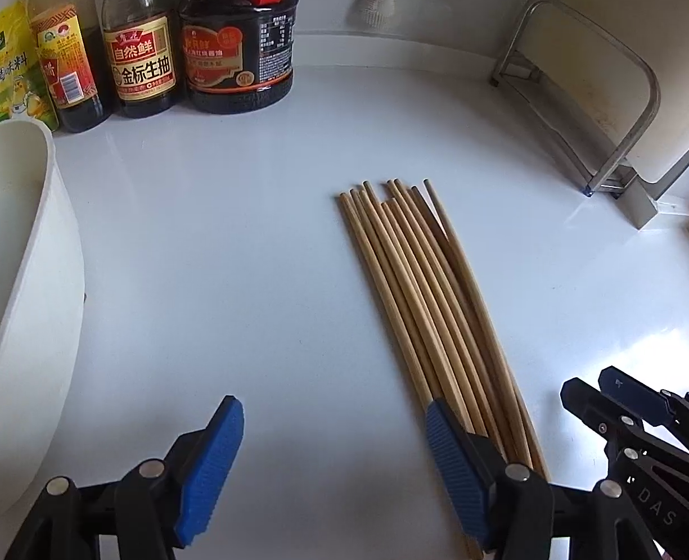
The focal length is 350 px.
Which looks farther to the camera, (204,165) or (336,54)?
(336,54)

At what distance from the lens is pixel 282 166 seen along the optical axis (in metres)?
0.24

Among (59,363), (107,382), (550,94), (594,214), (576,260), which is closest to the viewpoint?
(59,363)

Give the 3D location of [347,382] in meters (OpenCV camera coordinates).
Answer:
(0.002, 0.052, 0.169)

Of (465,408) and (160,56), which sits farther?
(160,56)

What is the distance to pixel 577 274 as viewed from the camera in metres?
0.24

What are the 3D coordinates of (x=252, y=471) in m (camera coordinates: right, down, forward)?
(-0.043, 0.089, 0.139)

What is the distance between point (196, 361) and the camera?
0.531ft

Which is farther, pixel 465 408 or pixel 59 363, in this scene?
pixel 465 408

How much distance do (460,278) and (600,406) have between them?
11.4 cm

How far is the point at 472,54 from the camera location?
0.36 meters

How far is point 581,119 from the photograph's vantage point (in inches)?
13.39

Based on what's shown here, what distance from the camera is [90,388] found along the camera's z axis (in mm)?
143

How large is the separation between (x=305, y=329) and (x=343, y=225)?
76mm

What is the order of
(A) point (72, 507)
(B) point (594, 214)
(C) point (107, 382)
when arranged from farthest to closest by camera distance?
(B) point (594, 214) > (C) point (107, 382) > (A) point (72, 507)

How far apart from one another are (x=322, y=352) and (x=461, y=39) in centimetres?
41.6

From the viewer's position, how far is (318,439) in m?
0.15

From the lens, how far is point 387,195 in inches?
9.43

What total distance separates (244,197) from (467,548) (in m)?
0.25

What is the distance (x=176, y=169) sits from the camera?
0.747 ft

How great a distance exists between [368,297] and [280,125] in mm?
171

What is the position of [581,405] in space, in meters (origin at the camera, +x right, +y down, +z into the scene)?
(0.120, 0.060, 0.135)

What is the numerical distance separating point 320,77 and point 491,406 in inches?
13.34
